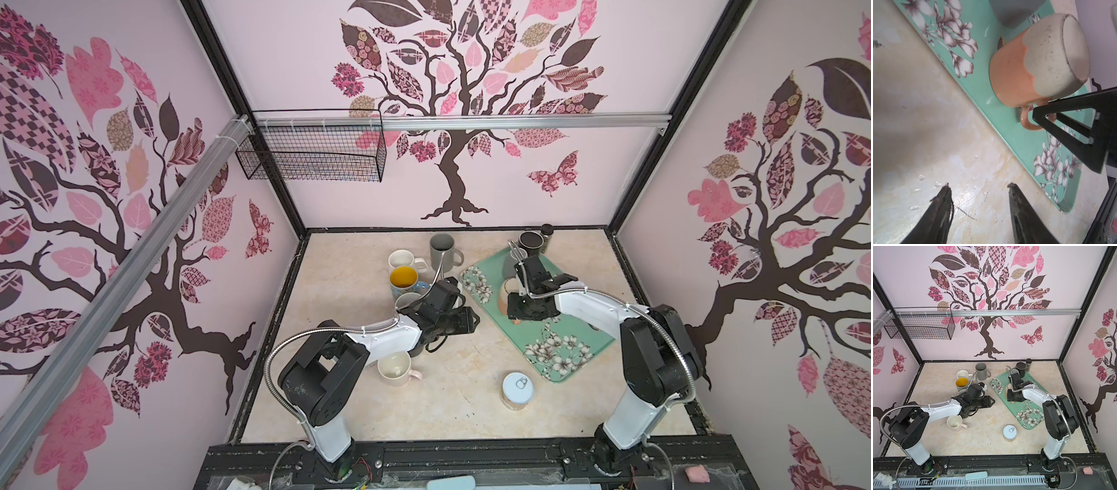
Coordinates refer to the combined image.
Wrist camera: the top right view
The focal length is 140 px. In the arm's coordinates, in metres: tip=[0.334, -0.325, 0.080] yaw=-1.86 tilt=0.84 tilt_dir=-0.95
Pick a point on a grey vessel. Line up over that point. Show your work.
Grey vessel: pixel (1015, 12)
Spot straight below the gripper: (942, 175)
Offset right in the image: about 0.091 m
Offset up in the image: about 0.211 m
Image right, in the arm's axes = (cos(yaw), sin(yaw)) = (cos(-1.86), sin(-1.86)) = (-0.285, -0.958)
Image up, in the arm's axes = (-sin(yaw), cos(yaw)) = (0.958, -0.285)
Move = offset right * image right + offset up * image up = 0.091 * (-0.285, -0.958) + 0.211 * (0.958, -0.285) = (0.176, -0.147) m
Target = tip + move = (0.334, -0.325) + (0.176, -0.147) = (0.510, -0.472) m
Distance to move = sqrt(0.176^2 + (-0.147)^2) = 0.229 m
Lined up already (within 0.02 m)? 0.229 >= 0.02, so no
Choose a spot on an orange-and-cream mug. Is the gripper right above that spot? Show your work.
Orange-and-cream mug: pixel (1034, 61)
Spot straight below the gripper: (942, 175)
Offset right in the image: about 0.069 m
Offset up in the image: about 0.112 m
Image right, in the arm's axes = (cos(yaw), sin(yaw)) = (cos(-1.86), sin(-1.86)) = (-0.285, -0.958)
Image up, in the arm's axes = (-sin(yaw), cos(yaw)) = (0.958, -0.285)
Move = offset right * image right + offset up * image up = 0.069 * (-0.285, -0.958) + 0.112 * (0.958, -0.285) = (0.088, -0.098) m
Target = tip + move = (0.334, -0.325) + (0.088, -0.098) = (0.422, -0.423) m
Distance to move = sqrt(0.088^2 + (-0.098)^2) = 0.132 m
Lined up (within 0.02 m)? 0.132 >= 0.02, so no
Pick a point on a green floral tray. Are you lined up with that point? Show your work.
Green floral tray: pixel (1003, 122)
Spot straight below the gripper: (942, 175)
Offset right in the image: about 0.089 m
Offset up in the image: about 0.059 m
Image right, in the arm's axes = (cos(yaw), sin(yaw)) = (cos(-1.86), sin(-1.86)) = (-0.285, -0.958)
Image up, in the arm's axes = (-sin(yaw), cos(yaw)) = (0.958, -0.285)
Move = offset right * image right + offset up * image up = 0.089 * (-0.285, -0.958) + 0.059 * (0.958, -0.285) = (0.031, -0.102) m
Target = tip + move = (0.334, -0.325) + (0.031, -0.102) = (0.365, -0.427) m
Distance to move = sqrt(0.031^2 + (-0.102)^2) = 0.107 m
Lined up (within 0.02 m)? 0.107 >= 0.02, so no
